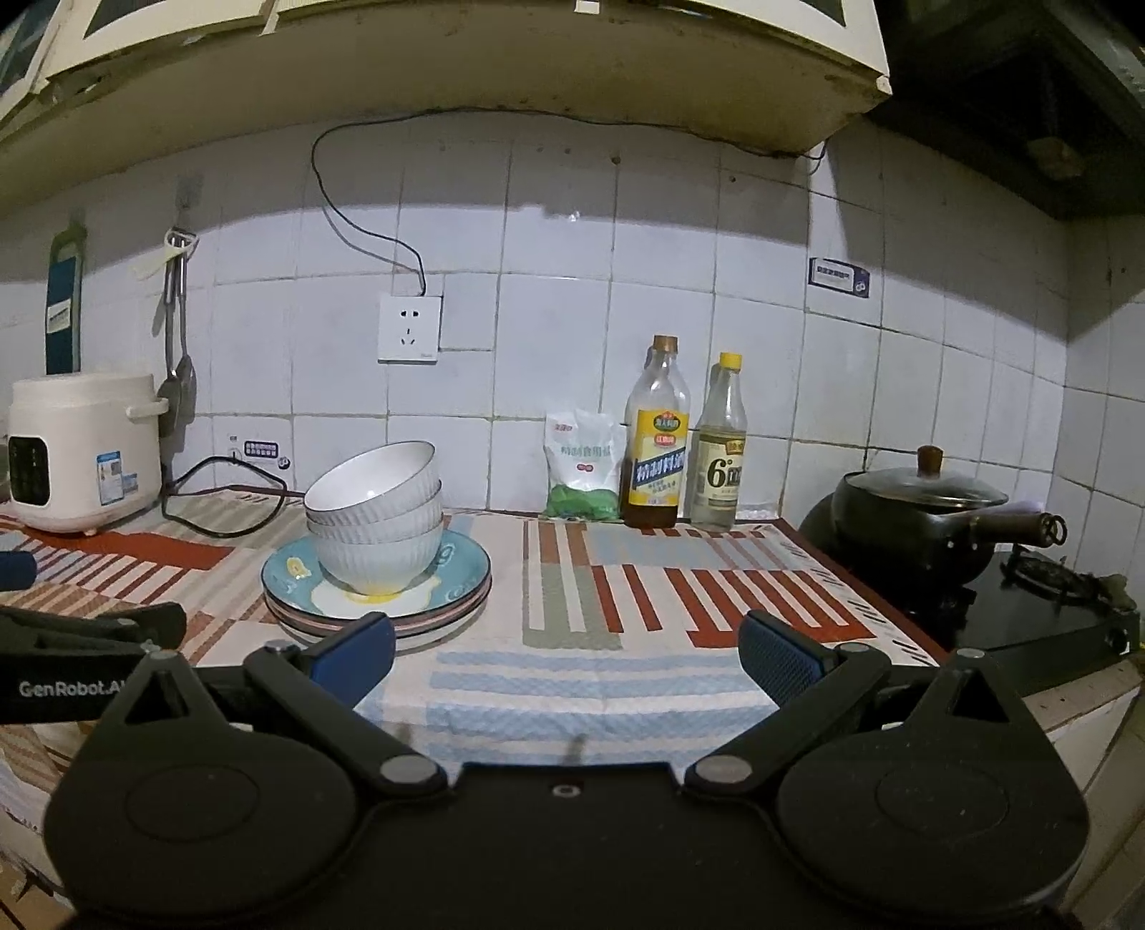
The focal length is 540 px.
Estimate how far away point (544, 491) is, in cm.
77.6
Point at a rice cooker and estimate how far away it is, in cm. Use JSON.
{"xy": [113, 424], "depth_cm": 51.1}
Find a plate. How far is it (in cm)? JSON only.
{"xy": [295, 579], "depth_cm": 42.9}
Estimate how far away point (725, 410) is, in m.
0.707
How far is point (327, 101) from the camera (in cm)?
53.2
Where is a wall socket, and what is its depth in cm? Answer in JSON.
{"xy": [407, 321], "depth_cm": 69.0}
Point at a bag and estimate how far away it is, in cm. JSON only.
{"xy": [582, 443], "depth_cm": 73.9}
